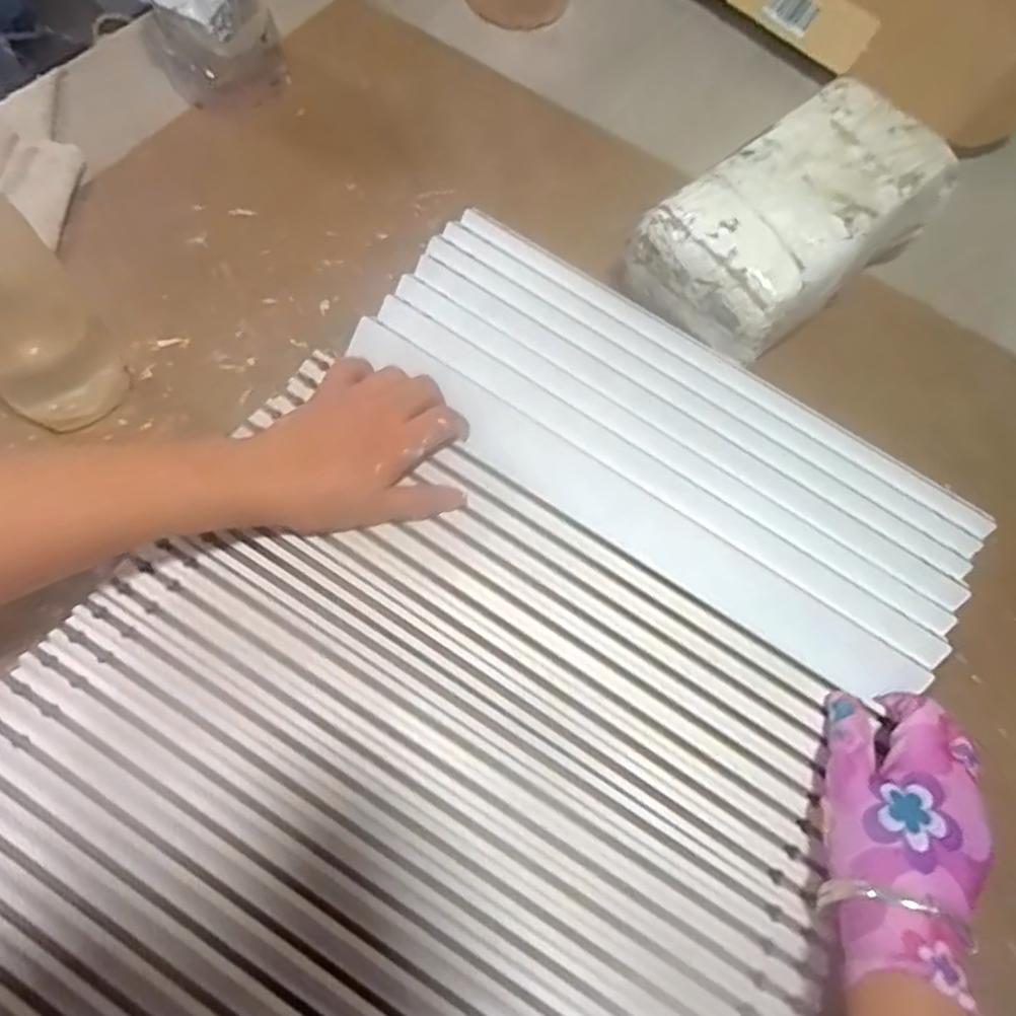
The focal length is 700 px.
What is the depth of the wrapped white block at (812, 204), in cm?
51.3
